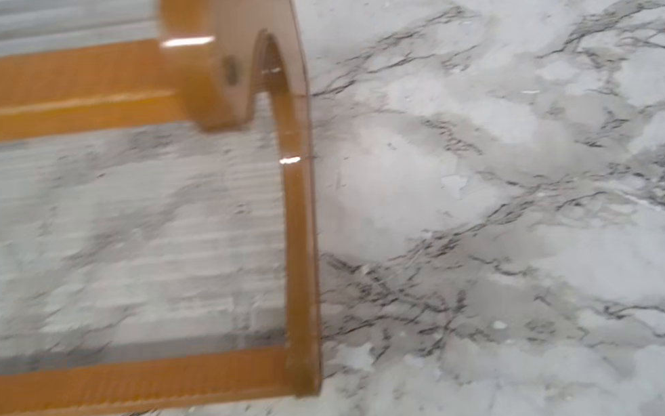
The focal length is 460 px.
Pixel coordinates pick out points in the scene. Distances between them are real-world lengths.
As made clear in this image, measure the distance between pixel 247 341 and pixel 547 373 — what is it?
0.147 meters

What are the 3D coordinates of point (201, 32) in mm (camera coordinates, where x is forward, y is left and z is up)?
(90, 26, 33)

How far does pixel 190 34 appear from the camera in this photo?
3.55 inches

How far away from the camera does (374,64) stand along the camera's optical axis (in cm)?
30.9

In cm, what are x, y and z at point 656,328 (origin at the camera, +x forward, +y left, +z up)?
(22.0, -15.8, -5.5)

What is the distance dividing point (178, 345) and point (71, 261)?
8.4cm

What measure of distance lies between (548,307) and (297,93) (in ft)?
0.526

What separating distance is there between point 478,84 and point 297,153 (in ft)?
0.472

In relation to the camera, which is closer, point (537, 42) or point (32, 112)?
point (32, 112)

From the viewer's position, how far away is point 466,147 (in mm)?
274

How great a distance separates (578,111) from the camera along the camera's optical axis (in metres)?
0.277

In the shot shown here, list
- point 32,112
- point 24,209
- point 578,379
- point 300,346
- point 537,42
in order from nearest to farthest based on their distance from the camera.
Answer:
1. point 32,112
2. point 300,346
3. point 578,379
4. point 24,209
5. point 537,42

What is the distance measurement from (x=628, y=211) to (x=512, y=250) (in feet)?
0.223

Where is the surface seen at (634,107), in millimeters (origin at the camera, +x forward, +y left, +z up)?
(274, -186, 58)

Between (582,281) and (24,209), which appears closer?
(582,281)

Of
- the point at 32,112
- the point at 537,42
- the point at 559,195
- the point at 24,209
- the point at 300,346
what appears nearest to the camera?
the point at 32,112

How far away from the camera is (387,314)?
235 millimetres

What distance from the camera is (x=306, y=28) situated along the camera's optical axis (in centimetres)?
32.9

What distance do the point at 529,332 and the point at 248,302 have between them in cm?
14.3

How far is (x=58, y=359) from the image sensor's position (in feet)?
0.786

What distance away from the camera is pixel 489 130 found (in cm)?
27.8

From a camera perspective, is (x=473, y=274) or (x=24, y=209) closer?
(x=473, y=274)

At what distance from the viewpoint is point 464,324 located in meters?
0.230
